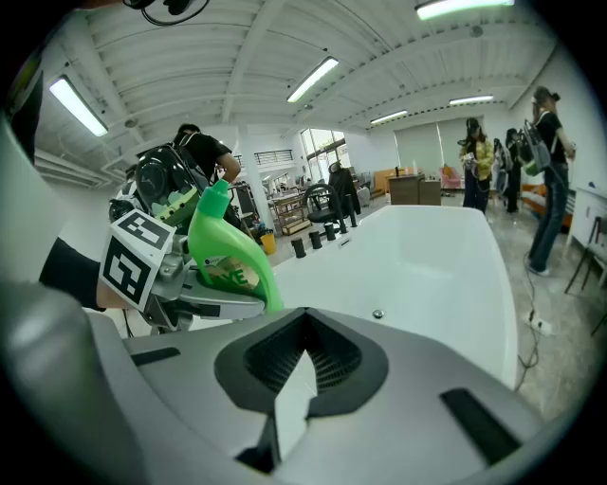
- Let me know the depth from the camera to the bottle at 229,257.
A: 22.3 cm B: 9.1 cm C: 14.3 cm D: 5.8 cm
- C
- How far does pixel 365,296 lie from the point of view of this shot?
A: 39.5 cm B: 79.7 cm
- B
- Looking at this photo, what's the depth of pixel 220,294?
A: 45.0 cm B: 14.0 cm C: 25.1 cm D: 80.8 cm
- B
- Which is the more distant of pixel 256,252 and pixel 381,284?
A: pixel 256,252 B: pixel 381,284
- B
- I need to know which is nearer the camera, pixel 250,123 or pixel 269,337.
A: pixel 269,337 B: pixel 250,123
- A
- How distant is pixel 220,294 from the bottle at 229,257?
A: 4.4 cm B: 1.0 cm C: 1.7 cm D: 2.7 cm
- A
